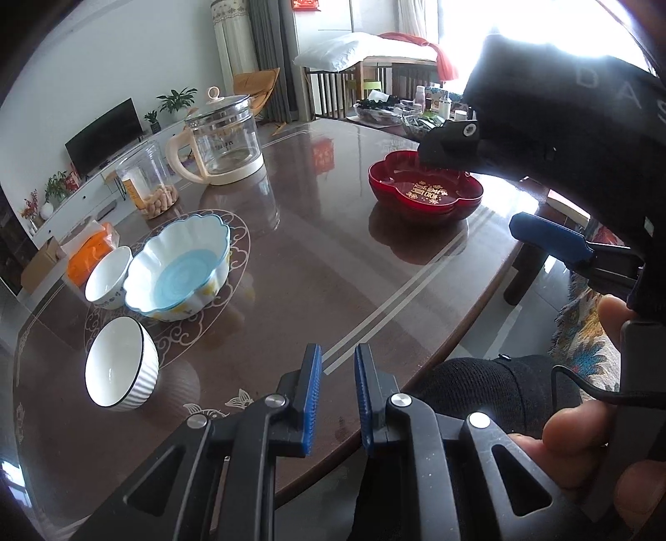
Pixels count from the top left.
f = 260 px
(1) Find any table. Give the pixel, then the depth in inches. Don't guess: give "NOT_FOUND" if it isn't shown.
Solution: (311,271), 13 inches
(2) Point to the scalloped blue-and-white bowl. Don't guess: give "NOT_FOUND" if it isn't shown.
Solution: (180,267)
